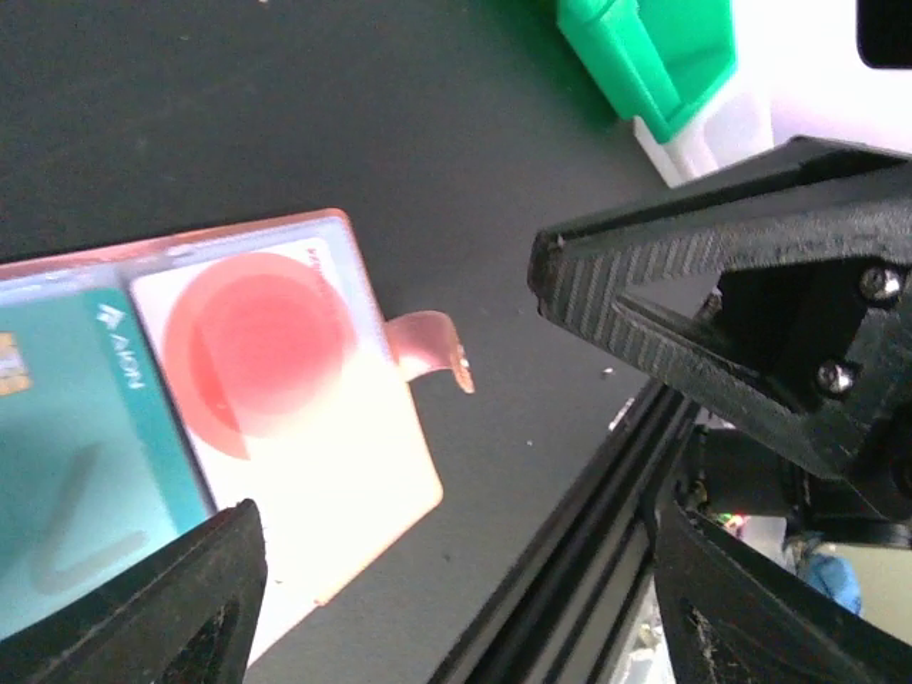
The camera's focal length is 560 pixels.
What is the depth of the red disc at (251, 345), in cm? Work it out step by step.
Real size ≈ 4.2 cm
Edges: (195, 279), (303, 407)
Size in the image = √((303 - 195)² + (407 - 279)²) = 167 px
Depth = focal length · real size / size in the image = 560 · 4.2 / 167 = 14.1 cm
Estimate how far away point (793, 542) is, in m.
0.676
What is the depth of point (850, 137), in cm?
54.3
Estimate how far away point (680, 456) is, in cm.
38.2
